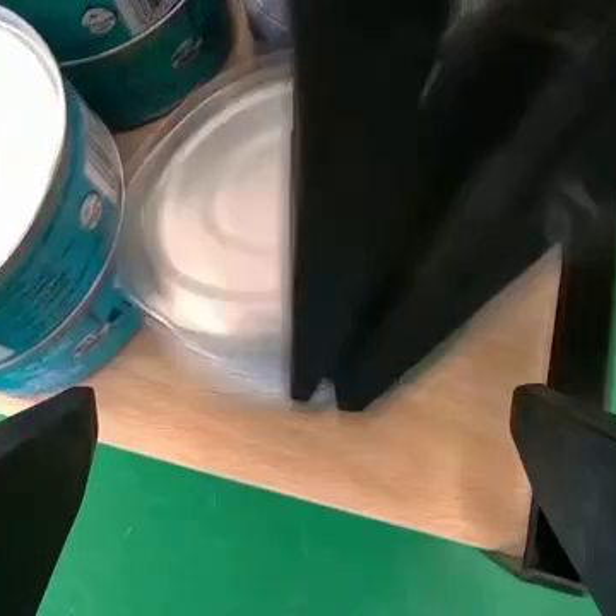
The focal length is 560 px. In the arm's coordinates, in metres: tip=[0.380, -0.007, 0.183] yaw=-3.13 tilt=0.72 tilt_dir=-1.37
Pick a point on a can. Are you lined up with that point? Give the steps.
Can: pixel (134, 79)
Where the gripper would land if lowered vertically: (309, 410)
Gap right in the image: about -0.049 m
Gap up in the image: about 0.101 m
Image right, in the arm's axes = (cos(yaw), sin(yaw)) = (cos(-3.13), sin(-3.13)) = (-1.000, -0.012)
Image up, in the arm's axes = (-sin(yaw), cos(yaw)) = (0.012, -1.000)
Move = gap right * image right + gap up * image up = -0.049 * (-1.000, -0.012) + 0.101 * (0.012, -1.000) = (0.050, -0.100) m
New position = tip + move = (0.380, -0.007) + (0.050, -0.100) = (0.430, -0.107) m
Length of the move = sqrt(0.050^2 + (-0.100)^2) = 0.112 m
Lined up (within 0.02 m)? 0.112 >= 0.02, so no
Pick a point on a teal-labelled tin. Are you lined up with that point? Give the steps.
Teal-labelled tin: pixel (84, 26)
Where the gripper would land if lowered vertically: (309, 410)
Gap right in the image: about -0.054 m
Gap up in the image: about 0.098 m
Image right, in the arm's axes = (cos(yaw), sin(yaw)) = (cos(-3.13), sin(-3.13)) = (-1.000, -0.012)
Image up, in the arm's axes = (-sin(yaw), cos(yaw)) = (0.012, -1.000)
Move = gap right * image right + gap up * image up = -0.054 * (-1.000, -0.012) + 0.098 * (0.012, -1.000) = (0.055, -0.097) m
New position = tip + move = (0.380, -0.007) + (0.055, -0.097) = (0.435, -0.104) m
Length of the move = sqrt(0.055^2 + (-0.097)^2) = 0.112 m
Lined up (within 0.02 m)? 0.112 >= 0.02, so no
